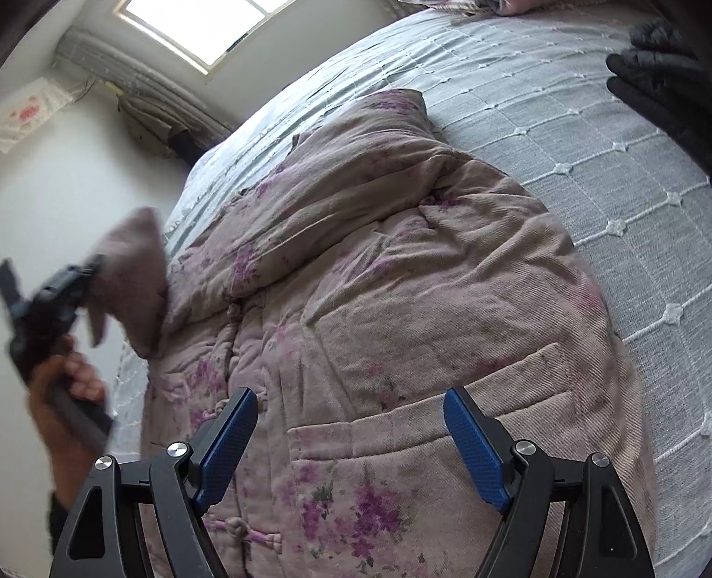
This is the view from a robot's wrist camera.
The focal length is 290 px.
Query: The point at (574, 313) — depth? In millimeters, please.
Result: 114 mm
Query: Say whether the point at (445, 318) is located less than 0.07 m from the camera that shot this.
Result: No
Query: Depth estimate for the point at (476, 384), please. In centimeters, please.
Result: 13.5 cm
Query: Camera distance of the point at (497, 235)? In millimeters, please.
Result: 162 mm
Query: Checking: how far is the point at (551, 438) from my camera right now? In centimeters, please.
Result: 9.5 cm
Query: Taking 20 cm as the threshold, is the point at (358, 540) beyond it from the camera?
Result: No
